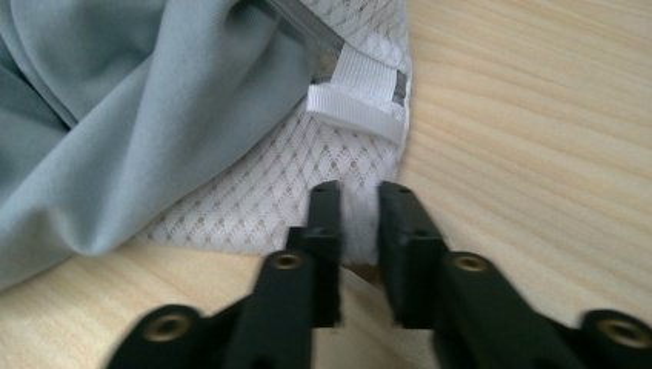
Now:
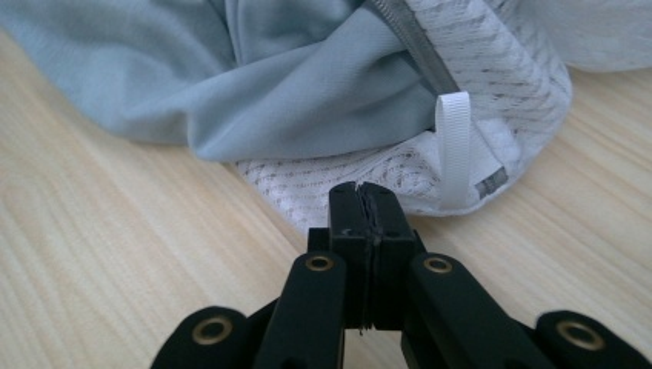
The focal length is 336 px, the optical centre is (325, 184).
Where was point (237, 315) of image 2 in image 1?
on the gripper
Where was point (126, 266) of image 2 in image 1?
out of view
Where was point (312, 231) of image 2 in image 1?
on the gripper
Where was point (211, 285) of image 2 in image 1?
out of view
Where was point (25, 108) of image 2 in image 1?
out of view
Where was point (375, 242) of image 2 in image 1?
on the gripper
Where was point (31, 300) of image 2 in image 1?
out of view
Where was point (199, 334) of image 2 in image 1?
on the gripper
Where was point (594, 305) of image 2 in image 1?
out of view
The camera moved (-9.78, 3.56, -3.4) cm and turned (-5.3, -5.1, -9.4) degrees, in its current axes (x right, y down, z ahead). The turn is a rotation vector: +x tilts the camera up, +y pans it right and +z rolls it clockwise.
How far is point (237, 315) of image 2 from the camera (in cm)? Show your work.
Match in image 1: it moves with the camera, so can't triangulate
Estimated depth ~ 5.8 cm
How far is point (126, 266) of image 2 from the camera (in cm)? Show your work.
Match in image 1: out of view, so can't triangulate
Estimated depth ~ 13.4 cm
